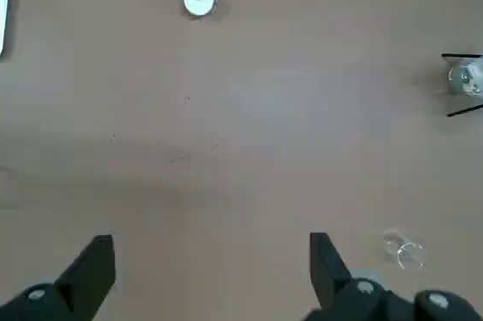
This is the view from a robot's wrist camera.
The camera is 25 inches above the table.
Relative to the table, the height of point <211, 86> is 0 inches.
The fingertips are 18 inches off the table.
